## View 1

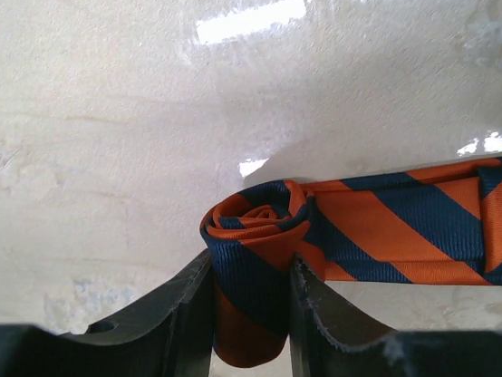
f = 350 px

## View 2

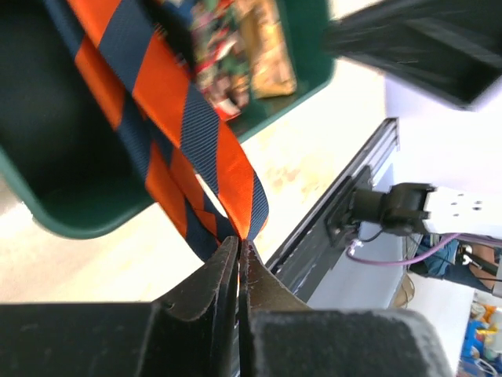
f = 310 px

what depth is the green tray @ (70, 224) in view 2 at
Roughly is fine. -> Around 6 inches
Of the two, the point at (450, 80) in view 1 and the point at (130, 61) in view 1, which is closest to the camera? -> The point at (450, 80) in view 1
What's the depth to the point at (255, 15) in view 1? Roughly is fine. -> Around 6 inches
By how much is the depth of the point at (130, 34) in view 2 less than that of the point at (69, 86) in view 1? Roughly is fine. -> 2 inches
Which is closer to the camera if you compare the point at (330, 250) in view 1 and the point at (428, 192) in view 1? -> The point at (428, 192) in view 1
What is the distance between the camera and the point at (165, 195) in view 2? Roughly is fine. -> Around 6 inches
